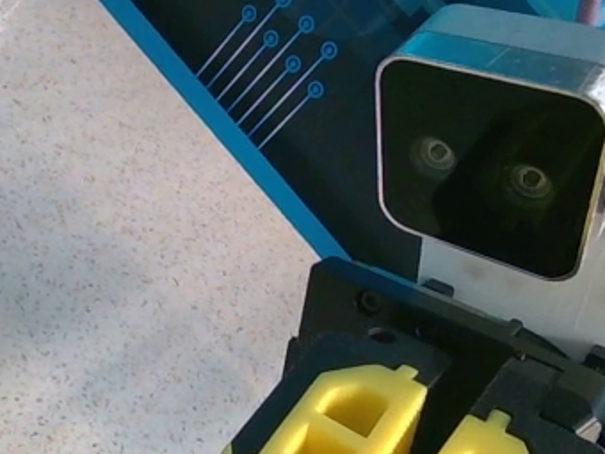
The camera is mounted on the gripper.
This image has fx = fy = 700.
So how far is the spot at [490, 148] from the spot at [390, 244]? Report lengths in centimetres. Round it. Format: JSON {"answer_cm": 63}
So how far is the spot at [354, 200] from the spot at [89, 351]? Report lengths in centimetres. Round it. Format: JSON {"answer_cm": 39}
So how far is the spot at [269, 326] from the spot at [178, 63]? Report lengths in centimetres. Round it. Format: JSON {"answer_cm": 35}
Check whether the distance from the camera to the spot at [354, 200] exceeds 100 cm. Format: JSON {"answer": false}
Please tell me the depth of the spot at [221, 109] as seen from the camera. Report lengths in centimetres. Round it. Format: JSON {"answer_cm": 79}
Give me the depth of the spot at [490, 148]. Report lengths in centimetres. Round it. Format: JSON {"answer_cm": 13}
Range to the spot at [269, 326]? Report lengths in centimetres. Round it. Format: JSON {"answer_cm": 59}
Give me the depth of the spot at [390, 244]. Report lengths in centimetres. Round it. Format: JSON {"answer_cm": 76}
